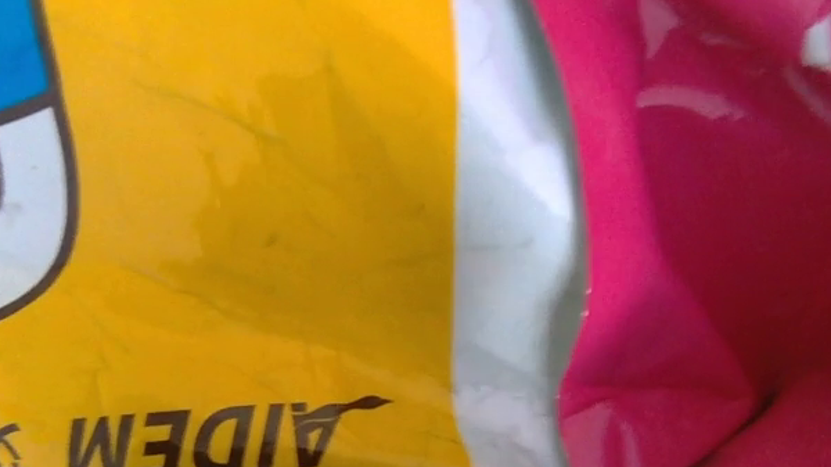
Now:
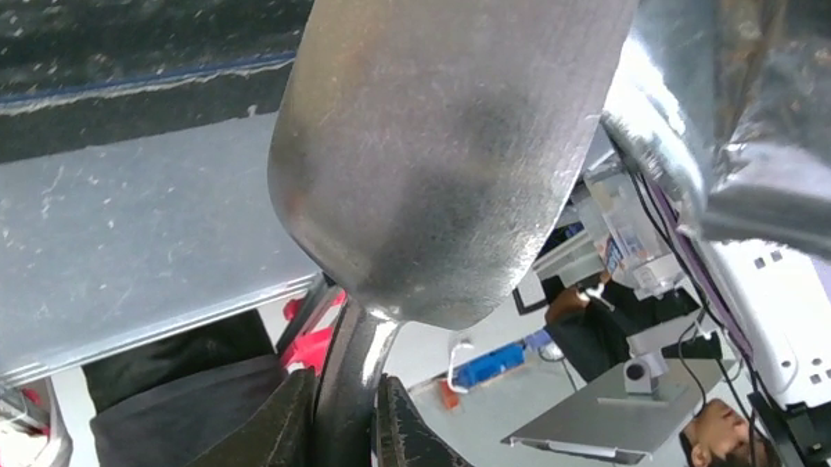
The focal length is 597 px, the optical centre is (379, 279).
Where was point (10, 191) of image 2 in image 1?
out of view
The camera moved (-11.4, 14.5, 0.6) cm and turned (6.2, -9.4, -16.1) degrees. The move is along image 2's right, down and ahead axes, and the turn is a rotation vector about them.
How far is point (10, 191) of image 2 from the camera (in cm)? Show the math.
Match in image 1: out of view, so can't triangulate
Estimated depth ≈ 34.1 cm
